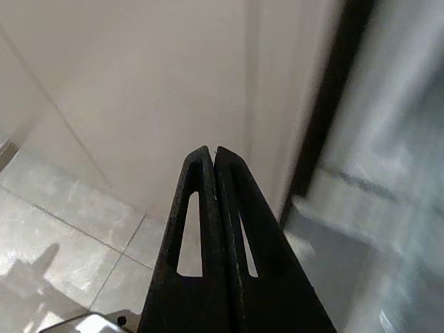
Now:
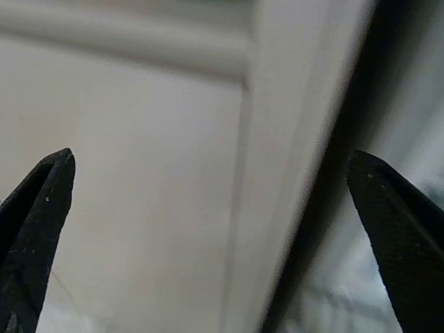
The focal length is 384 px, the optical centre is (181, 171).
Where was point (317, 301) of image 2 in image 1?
[330, 175]
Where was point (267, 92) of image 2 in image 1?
out of view
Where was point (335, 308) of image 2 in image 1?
[348, 186]
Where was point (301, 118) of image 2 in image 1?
out of view
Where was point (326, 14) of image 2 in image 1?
out of view
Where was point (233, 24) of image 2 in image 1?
out of view
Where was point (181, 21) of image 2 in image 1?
out of view
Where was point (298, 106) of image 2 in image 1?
out of view
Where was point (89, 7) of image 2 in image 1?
out of view
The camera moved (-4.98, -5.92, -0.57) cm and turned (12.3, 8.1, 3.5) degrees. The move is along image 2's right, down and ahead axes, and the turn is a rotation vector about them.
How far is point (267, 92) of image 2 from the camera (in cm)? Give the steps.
Same point in image 1: out of view, so can't triangulate
Depth ≈ 27.9 cm
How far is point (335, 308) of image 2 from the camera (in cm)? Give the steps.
Same point in image 1: (348, 186)
Lens distortion: small
Without the rotation = (348, 186) rotated by (-12.3, -8.1, -3.5) degrees = (293, 259)
Shift in y = 259 − 308 = -49 px
Pixels from centre = 259 − 171 = 88 px
Depth = (focal length × move down − pixels from centre × move ahead) / shift = (384 × (-5.92) − 88 × (-0.57)) / (-49) = (-2273.28 − (-50.16)) / (-49) = -2223.12 / (-49) = 45.4 cm
